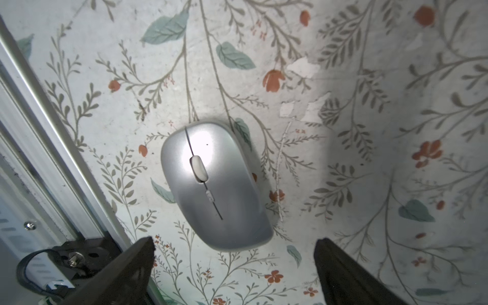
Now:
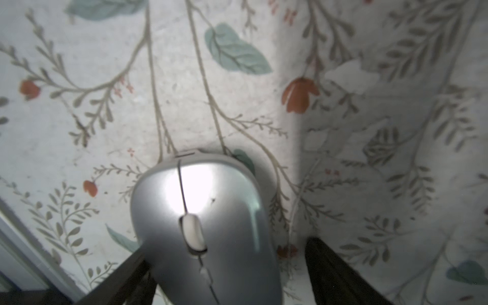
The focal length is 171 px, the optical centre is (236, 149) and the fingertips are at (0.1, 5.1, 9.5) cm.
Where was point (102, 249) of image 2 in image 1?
[146, 199]
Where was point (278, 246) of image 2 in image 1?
[269, 191]
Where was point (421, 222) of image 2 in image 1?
[368, 167]
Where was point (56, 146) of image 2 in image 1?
[124, 121]
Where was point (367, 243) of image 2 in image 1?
[334, 187]
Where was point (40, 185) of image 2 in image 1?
[111, 149]
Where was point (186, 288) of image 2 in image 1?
[198, 210]
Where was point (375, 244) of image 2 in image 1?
[339, 187]
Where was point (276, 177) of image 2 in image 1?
[264, 136]
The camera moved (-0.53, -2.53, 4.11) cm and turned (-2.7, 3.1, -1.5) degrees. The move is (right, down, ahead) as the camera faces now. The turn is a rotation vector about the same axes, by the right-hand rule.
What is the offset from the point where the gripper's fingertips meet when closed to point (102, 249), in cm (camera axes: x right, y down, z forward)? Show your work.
Same point in image 1: (146, 199)
Lens distortion: small
With the camera's turn undone = (146, 199) rotated by (2.7, -3.1, 1.5) degrees = (134, 189)
Parallax in y = 189 − 249 = -60 px
Pixels from centre = 189 − 149 = 40 px
Depth = (focal length × move down − pixels from centre × move ahead) ÷ parallax = (171 × (-2.53) − 40 × 4.11) ÷ (-60) = (-432.63 − 164.4) ÷ (-60) = -597.03 ÷ (-60) = 10.0 cm
Right of the camera ≈ -7.8 cm
Down from the camera ≈ 5.4 cm
Offset = (right, down, depth) − fingertips = (-7.8, 5.4, 10.0) − (0.1, 5.1, 9.5) = (-7.9, 0.3, 0.5) cm
Between the fingers? no
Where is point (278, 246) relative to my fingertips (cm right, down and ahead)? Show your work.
Same point in image 1: (269, 191)
Lens distortion: small
With the camera's turn undone = (269, 191) rotated by (2.7, -3.1, 1.5) degrees = (258, 183)
Parallax in y = 183 − 246 = -63 px
Pixels from centre = 183 − 149 = 34 px
Depth = (focal length × move down − pixels from centre × move ahead) ÷ parallax = (171 × (-2.53) − 34 × 4.11) ÷ (-63) = (-432.63 − 139.74) ÷ (-63) = -572.37 ÷ (-63) = 9.1 cm
Right of the camera ≈ 2.2 cm
Down from the camera ≈ 4.8 cm
Offset = (right, down, depth) − fingertips = (2.2, 4.8, 9.1) − (0.1, 5.1, 9.5) = (2.1, -0.3, -0.4) cm
Between the fingers? maybe
